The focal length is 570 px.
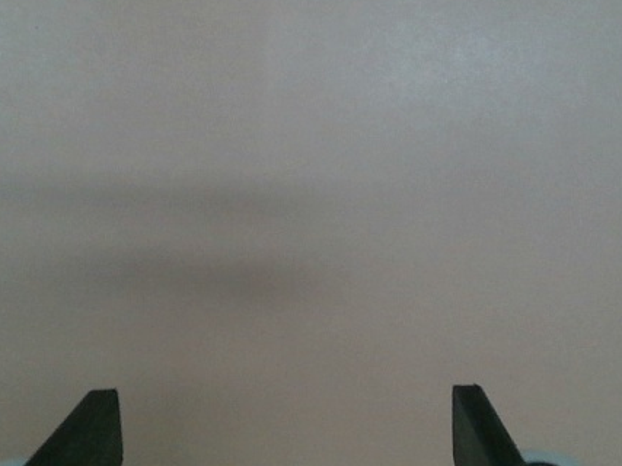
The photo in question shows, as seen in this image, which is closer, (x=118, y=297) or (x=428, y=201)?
(x=428, y=201)

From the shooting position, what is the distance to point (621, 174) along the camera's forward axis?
1.907 feet

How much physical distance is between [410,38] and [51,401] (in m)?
0.57

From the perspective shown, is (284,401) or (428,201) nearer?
(428,201)

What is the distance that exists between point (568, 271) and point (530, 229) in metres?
0.06

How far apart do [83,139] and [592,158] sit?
1.787ft

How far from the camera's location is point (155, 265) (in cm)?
63.5

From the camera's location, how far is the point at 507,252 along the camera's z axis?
0.61 meters

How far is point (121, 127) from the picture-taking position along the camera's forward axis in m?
0.61

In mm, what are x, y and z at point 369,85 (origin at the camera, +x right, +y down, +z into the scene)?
(61, -155, 581)

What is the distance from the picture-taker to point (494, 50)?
56.6cm

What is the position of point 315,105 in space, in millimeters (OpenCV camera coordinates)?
(5, -135, 589)

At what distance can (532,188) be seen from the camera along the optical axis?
59.2cm

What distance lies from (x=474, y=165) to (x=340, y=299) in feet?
0.68

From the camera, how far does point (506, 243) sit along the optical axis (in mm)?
606

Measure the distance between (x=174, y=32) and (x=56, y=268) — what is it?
29.3 cm

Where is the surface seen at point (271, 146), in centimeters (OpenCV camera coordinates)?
(-4.2, -9.3, 60.1)

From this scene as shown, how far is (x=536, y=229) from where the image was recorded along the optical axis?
0.60m

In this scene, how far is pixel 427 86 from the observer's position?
578 mm

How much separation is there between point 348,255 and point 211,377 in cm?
21.1

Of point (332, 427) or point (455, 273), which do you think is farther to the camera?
point (332, 427)
